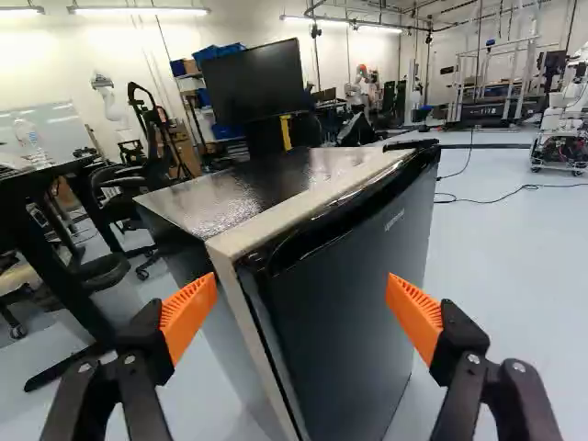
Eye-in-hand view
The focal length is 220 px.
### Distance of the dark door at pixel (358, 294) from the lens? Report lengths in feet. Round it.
1 ft

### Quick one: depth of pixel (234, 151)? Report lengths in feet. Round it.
15 ft

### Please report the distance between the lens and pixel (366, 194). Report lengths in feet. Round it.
1 ft

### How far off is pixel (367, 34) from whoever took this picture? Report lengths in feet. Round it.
22 ft

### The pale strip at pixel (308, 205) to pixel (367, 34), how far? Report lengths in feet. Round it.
30 ft

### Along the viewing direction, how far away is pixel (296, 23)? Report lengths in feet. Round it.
17 ft

